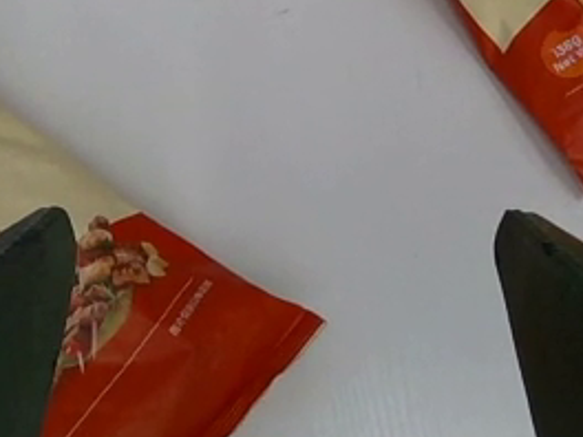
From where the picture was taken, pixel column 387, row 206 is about 42.3 cm away.
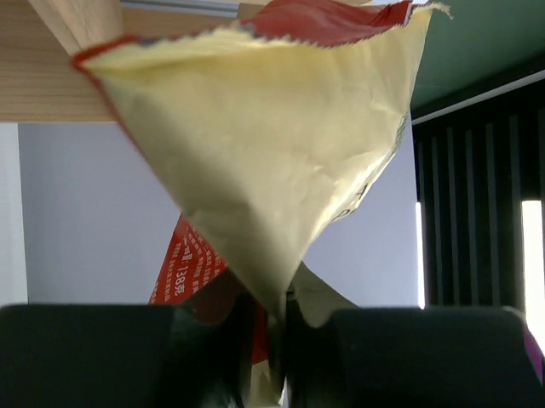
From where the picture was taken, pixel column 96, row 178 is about 73.5 cm away.
